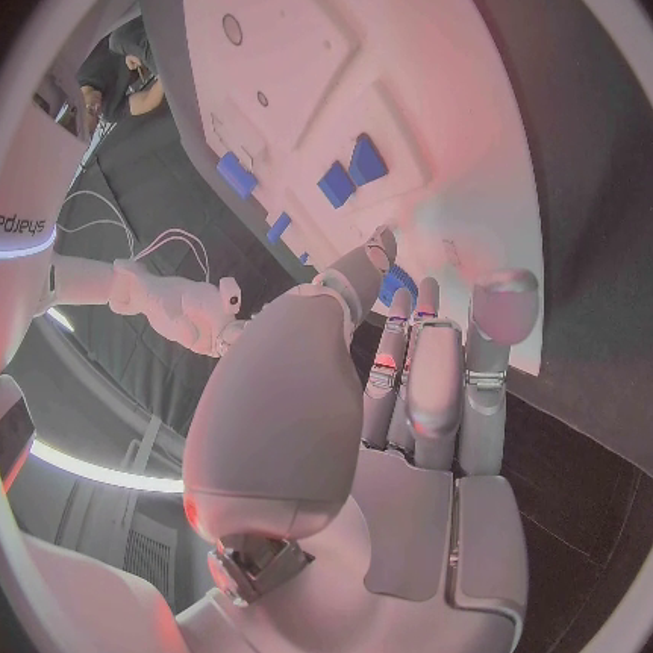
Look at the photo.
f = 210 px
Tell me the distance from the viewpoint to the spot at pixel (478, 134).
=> ~5.7 centimetres
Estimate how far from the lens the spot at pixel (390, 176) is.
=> ~10.7 centimetres
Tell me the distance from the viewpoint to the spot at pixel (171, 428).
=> ~112.4 centimetres
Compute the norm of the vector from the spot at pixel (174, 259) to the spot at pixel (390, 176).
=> ~142.5 centimetres
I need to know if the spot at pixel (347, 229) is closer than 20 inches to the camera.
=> Yes
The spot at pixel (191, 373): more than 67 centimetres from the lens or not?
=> Yes
